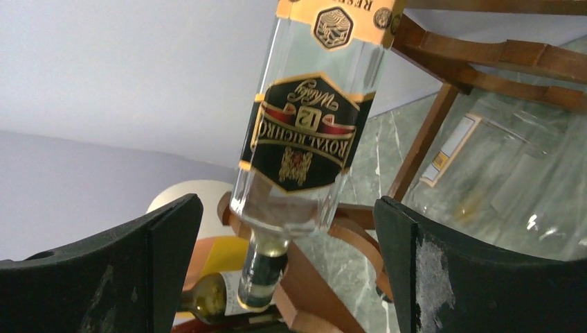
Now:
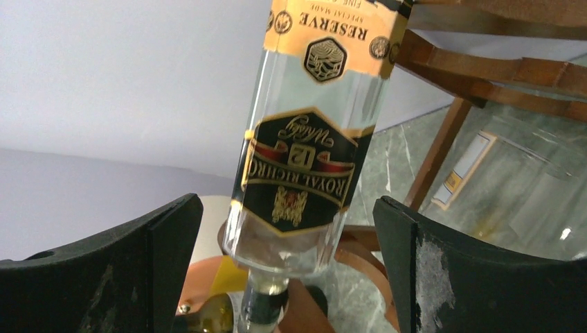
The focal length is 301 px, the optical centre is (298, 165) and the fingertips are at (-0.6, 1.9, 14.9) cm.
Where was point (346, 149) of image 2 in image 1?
[349, 113]
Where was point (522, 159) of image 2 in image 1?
[503, 141]
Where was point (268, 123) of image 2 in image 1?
[278, 87]
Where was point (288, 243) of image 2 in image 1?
[292, 202]
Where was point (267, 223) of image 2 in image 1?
[274, 183]
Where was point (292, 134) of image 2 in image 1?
[300, 97]
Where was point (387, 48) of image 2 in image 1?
[390, 19]
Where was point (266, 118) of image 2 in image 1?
[276, 82]
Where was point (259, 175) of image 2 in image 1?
[268, 136]
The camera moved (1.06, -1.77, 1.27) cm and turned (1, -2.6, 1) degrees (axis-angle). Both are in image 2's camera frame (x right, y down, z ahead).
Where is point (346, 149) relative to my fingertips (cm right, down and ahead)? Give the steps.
Match in image 1: (349, 113)
Lens distortion: small
Without the rotation = (349, 113) rotated by (-1, 2.6, -1) degrees = (362, 117)
Parallax in y = 117 − 149 = -32 px
Pixels from centre = 117 − 165 = -48 px
Depth = (focal length × move down − pixels from centre × move ahead) / parallax = (301 × (-1.77) − (-48) × 1.27) / (-32) = (-532.77 − (-60.96)) / (-32) = -471.81 / (-32) = 14.7 cm
Right of the camera = (x − centre x) × depth / focal length = (346 − 298) × 14.7 / 301 = 2.3 cm
Down from the camera = (y − centre y) × depth / focal length = (149 − 165) × 14.7 / 301 = -0.8 cm
From the fingertips = (right, down, depth) − fingertips = (2.3, -0.8, 14.7) − (-0.6, 1.9, 14.9) = (2.9, -2.7, -0.2) cm
Is that point where the fingertips would close? no
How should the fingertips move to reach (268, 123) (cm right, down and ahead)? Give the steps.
Match in image 1: (278, 87)
Lens distortion: small
Without the rotation = (278, 87) rotated by (-1, 2.6, -1) degrees = (290, 93)
Parallax in y = 93 − 123 = -30 px
Pixels from centre = 93 − 165 = -72 px
Depth = (focal length × move down − pixels from centre × move ahead) / parallax = (301 × (-1.77) − (-72) × 1.27) / (-30) = (-532.77 − (-91.44)) / (-30) = -441.33 / (-30) = 14.7 cm
Right of the camera = (x − centre x) × depth / focal length = (268 − 298) × 14.7 / 301 = -1.5 cm
Down from the camera = (y − centre y) × depth / focal length = (123 − 165) × 14.7 / 301 = -2.1 cm
From the fingertips = (right, down, depth) − fingertips = (-1.5, -2.1, 14.7) − (-0.6, 1.9, 14.9) = (-0.9, -4.0, -0.2) cm
Is that point where the fingertips would close? no
